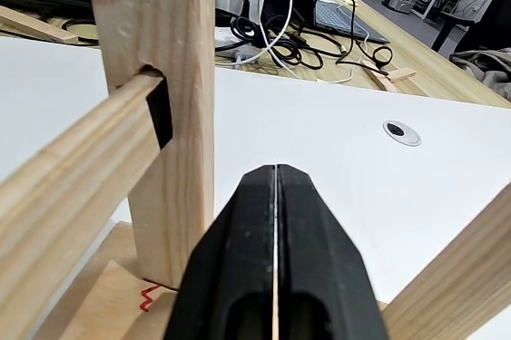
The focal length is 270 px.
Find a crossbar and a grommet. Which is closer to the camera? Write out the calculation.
Crossbar: pixel (70, 175), depth: about 5.6 cm
Grommet: pixel (399, 130), depth: about 41.4 cm
Comparison: 5.6 < 41.4
Closer to the camera: crossbar
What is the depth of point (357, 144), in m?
0.355
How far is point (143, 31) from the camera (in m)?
0.086
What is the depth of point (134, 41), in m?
0.088
